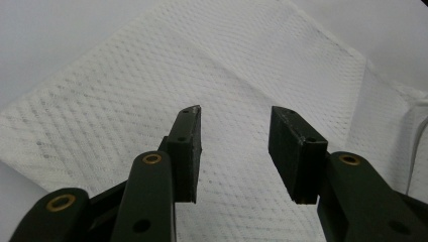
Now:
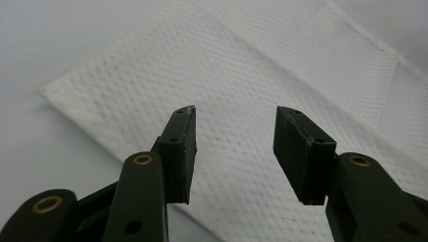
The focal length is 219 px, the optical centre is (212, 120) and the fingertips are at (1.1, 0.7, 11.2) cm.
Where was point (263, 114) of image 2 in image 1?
[242, 125]
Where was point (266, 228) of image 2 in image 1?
out of view
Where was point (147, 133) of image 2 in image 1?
[101, 170]
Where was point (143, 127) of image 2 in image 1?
[96, 164]
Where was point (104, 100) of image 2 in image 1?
[49, 138]
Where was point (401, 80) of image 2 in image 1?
[370, 85]
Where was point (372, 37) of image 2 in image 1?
[342, 43]
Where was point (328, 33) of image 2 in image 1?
[298, 42]
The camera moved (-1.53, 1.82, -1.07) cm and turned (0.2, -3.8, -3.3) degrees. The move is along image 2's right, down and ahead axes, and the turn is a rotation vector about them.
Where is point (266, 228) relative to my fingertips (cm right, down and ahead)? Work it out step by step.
In image 1: out of view, so can't triangulate
Depth by eye ~ 13.6 cm
Right of the camera = (x - centre x) * depth / focal length = (266 - 212) * 13.6 / 219 = 3.4 cm
Down from the camera = (y - centre y) * depth / focal length = (228 - 120) * 13.6 / 219 = 6.7 cm
From the fingertips = (right, down, depth) - fingertips = (3.4, 6.7, 13.6) - (1.1, 0.7, 11.2) = (2.3, 6.0, 2.4) cm
Is that point where the fingertips would close? no
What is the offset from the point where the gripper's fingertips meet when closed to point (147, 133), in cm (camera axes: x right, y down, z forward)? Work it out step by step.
In image 1: (101, 170)
Lens distortion: small
Corrected for the turn = (101, 170) rotated by (-0.2, 3.8, 3.3) degrees = (116, 163)
Parallax in x = 116 - 147 = -31 px
Pixels from centre = 116 - 212 = -96 px
Depth = (focal length * move right - pixels from centre * move ahead) / parallax = (219 * (-1.53) - (-96) * (-1.07)) / (-31) = (-335.07 - 102.72) / (-31) = -437.79 / (-31) = 14.1 cm
Right of the camera = (x - centre x) * depth / focal length = (147 - 212) * 14.1 / 219 = -4.2 cm
Down from the camera = (y - centre y) * depth / focal length = (133 - 120) * 14.1 / 219 = 0.8 cm
From the fingertips = (right, down, depth) - fingertips = (-4.2, 0.8, 14.1) - (1.1, 0.7, 11.2) = (-5.3, 0.1, 2.9) cm
Is that point where the fingertips would close? no
